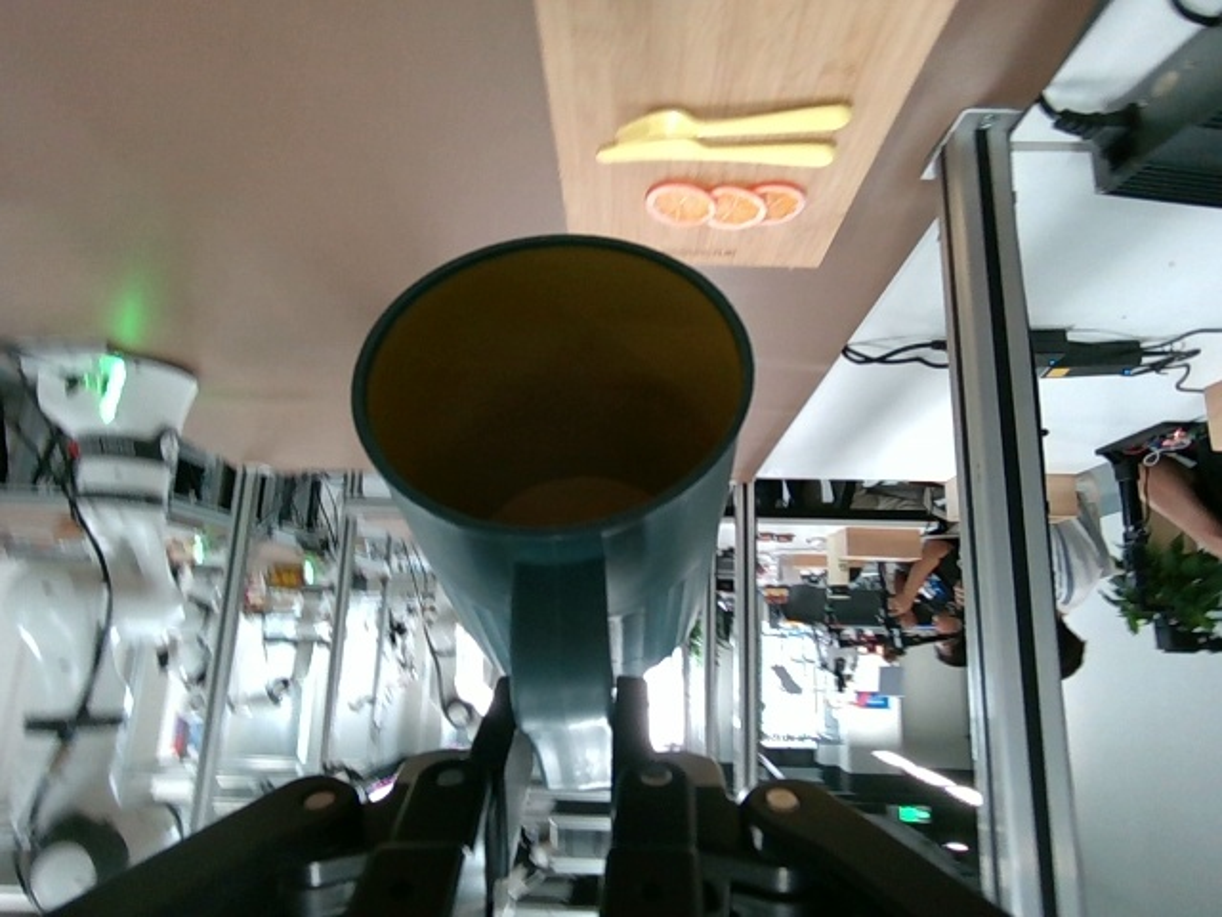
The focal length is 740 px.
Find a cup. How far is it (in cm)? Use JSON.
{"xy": [554, 440], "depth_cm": 20.7}
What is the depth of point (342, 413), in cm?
128.6
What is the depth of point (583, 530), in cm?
13.0
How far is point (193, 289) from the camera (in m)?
0.830
